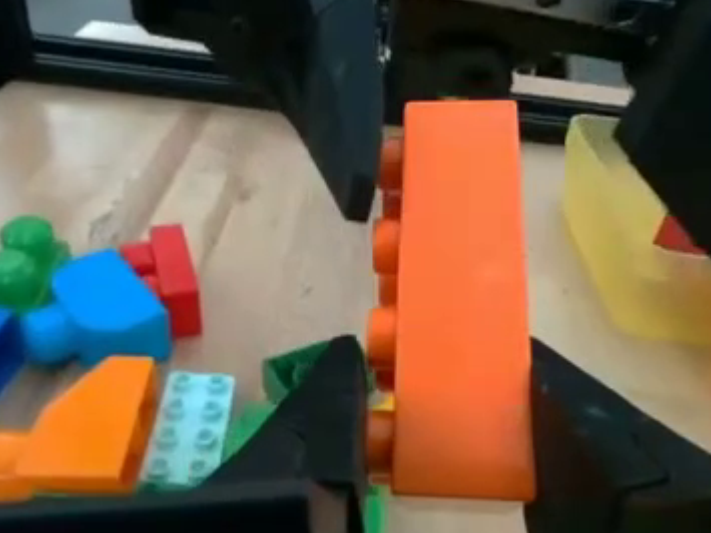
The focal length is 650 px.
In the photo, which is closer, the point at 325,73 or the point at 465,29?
the point at 325,73

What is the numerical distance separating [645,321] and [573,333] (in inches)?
1.65

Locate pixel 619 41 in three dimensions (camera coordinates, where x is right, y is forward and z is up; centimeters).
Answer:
(7.1, 16.9, 6.0)

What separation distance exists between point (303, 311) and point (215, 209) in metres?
0.12

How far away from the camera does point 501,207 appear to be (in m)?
0.10

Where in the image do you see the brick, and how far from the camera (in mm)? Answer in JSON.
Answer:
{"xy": [457, 325], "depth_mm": 98}

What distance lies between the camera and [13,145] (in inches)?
19.28

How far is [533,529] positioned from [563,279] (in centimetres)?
35.5

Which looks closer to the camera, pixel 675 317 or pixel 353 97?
pixel 353 97

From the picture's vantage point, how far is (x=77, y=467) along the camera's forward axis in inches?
9.54

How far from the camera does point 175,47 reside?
0.64m

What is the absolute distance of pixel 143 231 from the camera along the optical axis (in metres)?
0.42

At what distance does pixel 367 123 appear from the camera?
11.0 cm

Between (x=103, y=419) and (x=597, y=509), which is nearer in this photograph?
(x=597, y=509)

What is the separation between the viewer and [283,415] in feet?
0.25

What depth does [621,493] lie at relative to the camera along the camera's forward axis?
61 millimetres

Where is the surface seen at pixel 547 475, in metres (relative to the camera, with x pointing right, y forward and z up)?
(0.024, 0.080, -0.026)

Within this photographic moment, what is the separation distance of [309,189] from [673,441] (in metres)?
0.42
